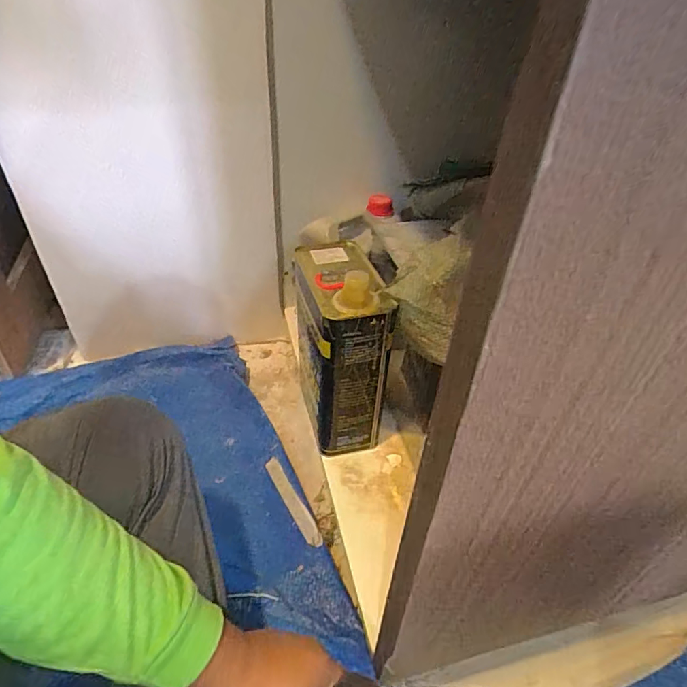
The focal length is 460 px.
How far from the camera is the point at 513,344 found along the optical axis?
178mm

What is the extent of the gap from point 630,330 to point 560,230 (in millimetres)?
73

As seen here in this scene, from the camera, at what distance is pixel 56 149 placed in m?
0.759

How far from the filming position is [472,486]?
0.800 feet

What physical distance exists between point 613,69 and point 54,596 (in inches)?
14.75

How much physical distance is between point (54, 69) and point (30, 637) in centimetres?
75.3

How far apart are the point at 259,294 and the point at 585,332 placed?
82.3 cm

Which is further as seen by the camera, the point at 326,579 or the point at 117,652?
the point at 326,579

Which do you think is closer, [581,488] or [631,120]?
[631,120]

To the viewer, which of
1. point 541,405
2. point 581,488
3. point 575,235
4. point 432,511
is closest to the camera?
point 575,235

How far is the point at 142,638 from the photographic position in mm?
308

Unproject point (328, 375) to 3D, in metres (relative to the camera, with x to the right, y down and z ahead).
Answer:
(-0.018, 0.038, 0.551)

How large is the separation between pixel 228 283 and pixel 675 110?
34.61 inches

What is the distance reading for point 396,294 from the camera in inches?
18.50

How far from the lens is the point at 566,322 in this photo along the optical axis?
17.8 centimetres

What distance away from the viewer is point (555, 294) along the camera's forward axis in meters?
0.166

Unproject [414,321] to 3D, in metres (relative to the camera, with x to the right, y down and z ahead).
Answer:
(0.072, -0.022, 0.460)

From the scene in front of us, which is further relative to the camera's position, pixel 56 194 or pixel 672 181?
pixel 56 194

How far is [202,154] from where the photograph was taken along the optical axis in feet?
2.572

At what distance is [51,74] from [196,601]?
76.5cm

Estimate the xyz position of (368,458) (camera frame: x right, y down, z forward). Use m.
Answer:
(0.035, 0.161, 0.644)

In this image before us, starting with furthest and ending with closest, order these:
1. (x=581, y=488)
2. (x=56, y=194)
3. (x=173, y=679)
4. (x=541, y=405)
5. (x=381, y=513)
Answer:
(x=56, y=194) → (x=381, y=513) → (x=173, y=679) → (x=581, y=488) → (x=541, y=405)

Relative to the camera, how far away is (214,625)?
342mm
